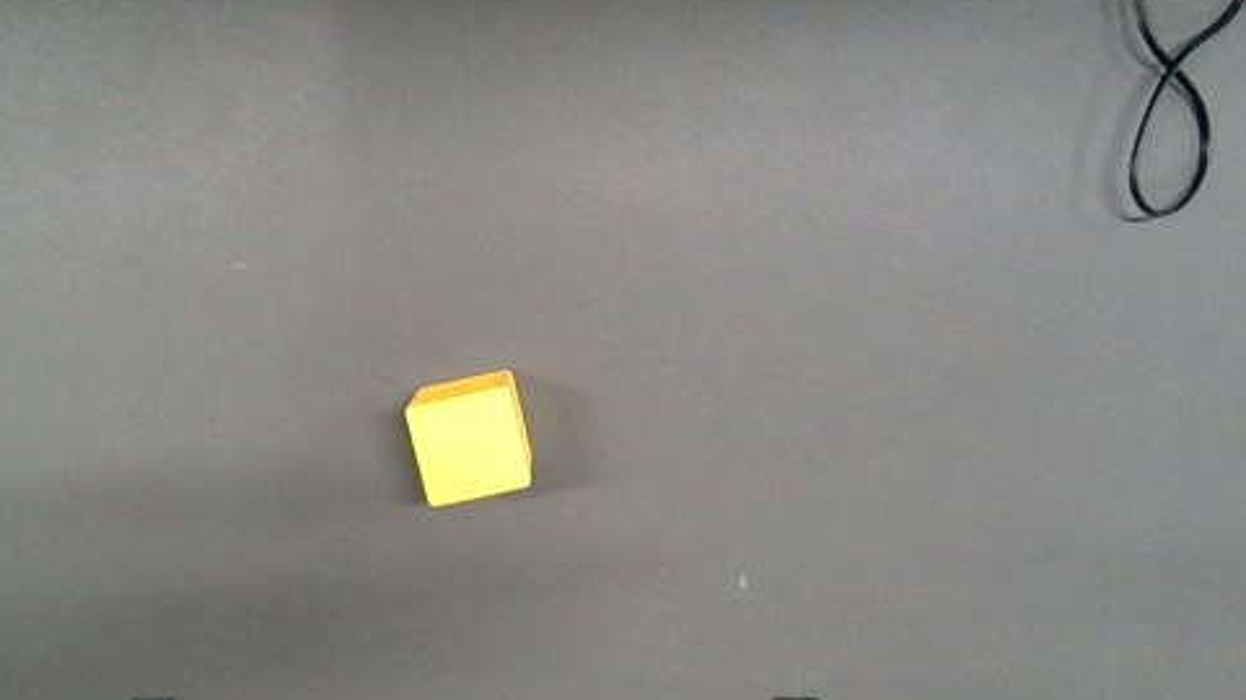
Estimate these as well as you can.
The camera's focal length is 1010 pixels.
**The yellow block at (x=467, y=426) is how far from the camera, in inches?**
18.7 inches.

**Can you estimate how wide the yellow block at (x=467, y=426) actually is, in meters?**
0.053 meters.

